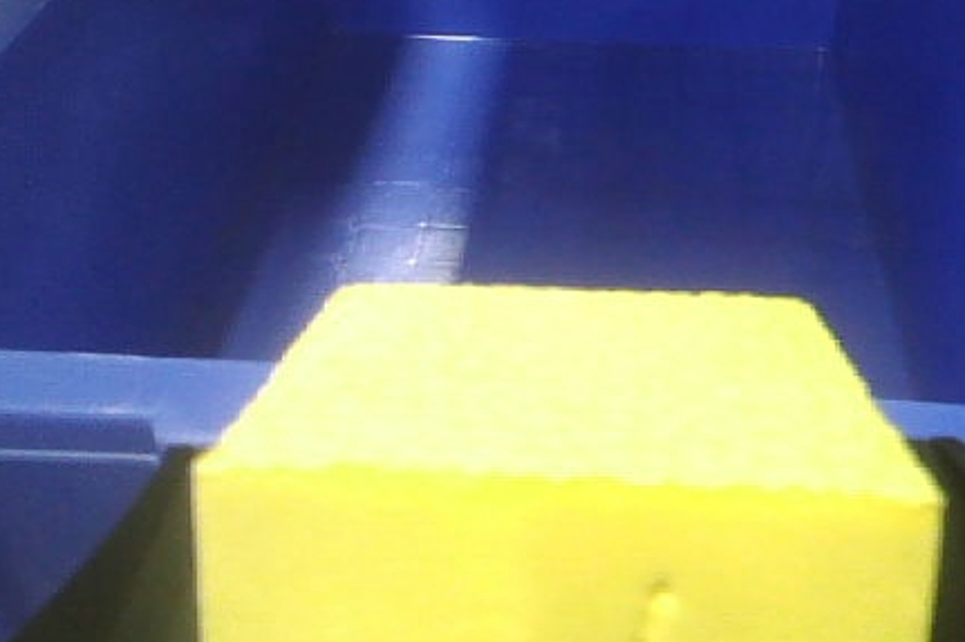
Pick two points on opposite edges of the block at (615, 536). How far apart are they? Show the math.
Actual span ≈ 5.0 cm
Endpoints: (195, 536), (939, 536)
Apparent span = 939 - 195 = 744 px
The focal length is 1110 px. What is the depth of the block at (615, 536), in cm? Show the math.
Depth = focal length * actual span / apparent span = 1110 * 5.0 / 744 = 7.5 cm
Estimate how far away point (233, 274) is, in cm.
50.6
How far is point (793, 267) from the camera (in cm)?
51.7
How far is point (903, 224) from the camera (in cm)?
49.1
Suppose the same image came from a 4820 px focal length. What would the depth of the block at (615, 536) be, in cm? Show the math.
Depth = focal length * actual span / apparent span = 4820 * 5.0 / 744 = 32.4 cm
